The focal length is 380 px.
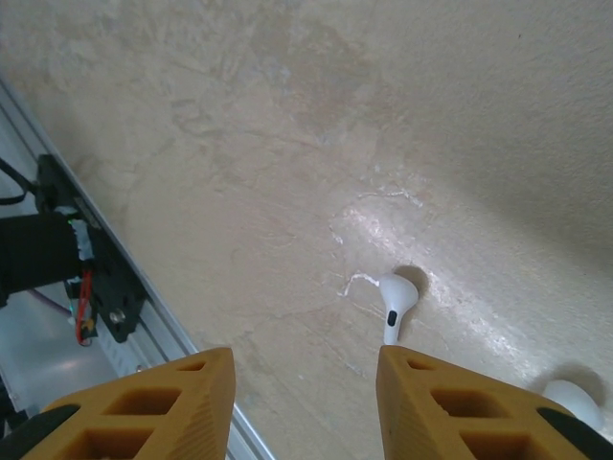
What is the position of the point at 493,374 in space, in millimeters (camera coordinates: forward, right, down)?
(140, 71, 55)

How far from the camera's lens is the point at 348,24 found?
0.15 metres

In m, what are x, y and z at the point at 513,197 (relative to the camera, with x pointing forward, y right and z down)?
(0.126, 0.071, -0.010)

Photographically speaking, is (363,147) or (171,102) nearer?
(363,147)

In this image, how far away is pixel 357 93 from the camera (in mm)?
155

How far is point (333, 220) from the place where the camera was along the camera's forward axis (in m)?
0.17

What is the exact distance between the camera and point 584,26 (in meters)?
0.11

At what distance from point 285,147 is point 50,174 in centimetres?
29.5

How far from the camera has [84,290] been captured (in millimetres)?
325

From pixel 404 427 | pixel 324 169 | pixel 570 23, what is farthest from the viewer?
pixel 324 169

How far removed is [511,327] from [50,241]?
323mm

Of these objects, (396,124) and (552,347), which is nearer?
(552,347)

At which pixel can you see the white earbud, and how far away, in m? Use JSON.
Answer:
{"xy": [396, 299], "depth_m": 0.146}

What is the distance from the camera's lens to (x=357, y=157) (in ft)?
0.53

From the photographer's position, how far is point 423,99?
0.14 metres

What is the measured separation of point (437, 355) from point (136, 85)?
0.816 ft

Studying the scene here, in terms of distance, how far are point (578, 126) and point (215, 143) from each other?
0.17 metres

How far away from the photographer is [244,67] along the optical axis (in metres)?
0.19
